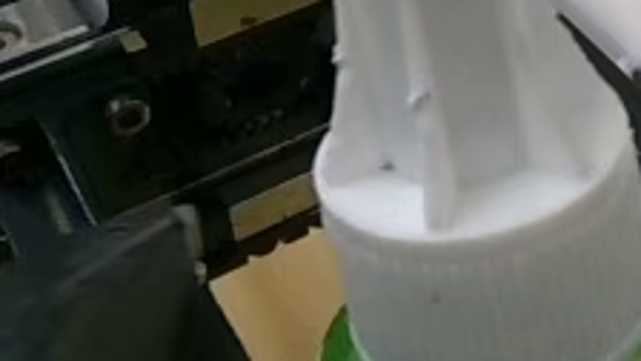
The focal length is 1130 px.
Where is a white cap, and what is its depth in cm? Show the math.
Position in the image: (479, 170)
Opposite edges: (316, 176), (616, 100)
Apparent span = sqrt((616 - 316)**2 + (176 - 100)**2) = 309 px
Real span ~ 2.4 cm
Depth = focal length * real span / apparent span = 1130 * 2.4 / 309 = 8.8 cm
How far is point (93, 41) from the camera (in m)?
0.127
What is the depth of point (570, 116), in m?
0.083
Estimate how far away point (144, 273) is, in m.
0.093
